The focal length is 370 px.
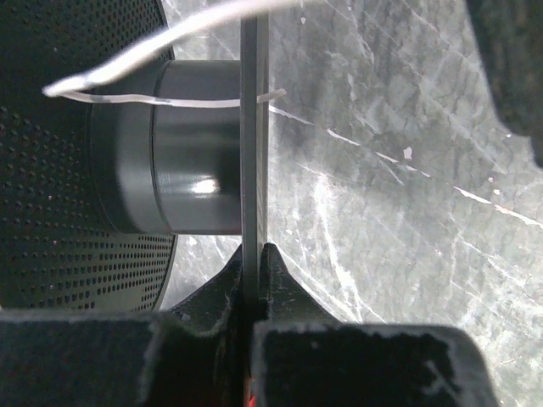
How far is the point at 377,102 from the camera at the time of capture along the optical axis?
0.835 ft

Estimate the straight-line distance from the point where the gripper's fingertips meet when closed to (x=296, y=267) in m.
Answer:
0.203

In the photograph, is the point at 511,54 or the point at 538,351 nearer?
the point at 511,54

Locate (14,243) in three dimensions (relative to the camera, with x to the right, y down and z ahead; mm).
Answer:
(-70, 11, 100)

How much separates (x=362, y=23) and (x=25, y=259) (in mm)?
234

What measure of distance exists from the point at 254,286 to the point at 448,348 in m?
0.064

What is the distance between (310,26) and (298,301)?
23.4 cm

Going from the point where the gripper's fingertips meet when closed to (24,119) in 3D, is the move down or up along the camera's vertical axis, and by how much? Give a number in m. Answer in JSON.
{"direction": "up", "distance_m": 0.041}

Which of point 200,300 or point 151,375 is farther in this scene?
point 200,300

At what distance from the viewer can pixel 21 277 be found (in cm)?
10.3

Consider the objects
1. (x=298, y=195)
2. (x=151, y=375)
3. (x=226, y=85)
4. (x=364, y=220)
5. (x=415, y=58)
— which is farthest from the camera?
(x=298, y=195)

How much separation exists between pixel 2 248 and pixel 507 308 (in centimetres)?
28.7

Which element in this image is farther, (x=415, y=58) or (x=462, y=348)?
(x=415, y=58)

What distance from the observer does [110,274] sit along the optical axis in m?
0.153

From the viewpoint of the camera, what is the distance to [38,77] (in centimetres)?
10.6

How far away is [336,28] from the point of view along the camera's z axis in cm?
25.4

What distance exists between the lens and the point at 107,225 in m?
0.149

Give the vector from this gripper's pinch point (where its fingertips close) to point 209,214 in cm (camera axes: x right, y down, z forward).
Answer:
(-2.1, -1.4, 0.1)

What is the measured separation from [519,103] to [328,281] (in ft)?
1.002

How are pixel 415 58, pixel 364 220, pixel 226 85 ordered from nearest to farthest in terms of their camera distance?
pixel 226 85
pixel 415 58
pixel 364 220

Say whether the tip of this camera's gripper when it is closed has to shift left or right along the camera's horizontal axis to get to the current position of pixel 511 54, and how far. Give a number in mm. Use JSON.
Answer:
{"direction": "right", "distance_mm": 26}

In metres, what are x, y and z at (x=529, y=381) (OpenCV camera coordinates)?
(0.186, 0.129, 0.258)

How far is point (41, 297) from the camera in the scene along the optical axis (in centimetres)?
11.2

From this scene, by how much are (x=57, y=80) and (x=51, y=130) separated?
0.016 m

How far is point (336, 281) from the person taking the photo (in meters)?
0.325

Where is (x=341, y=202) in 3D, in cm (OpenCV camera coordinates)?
(5.7, -0.1, 29.6)

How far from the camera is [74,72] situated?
124 millimetres
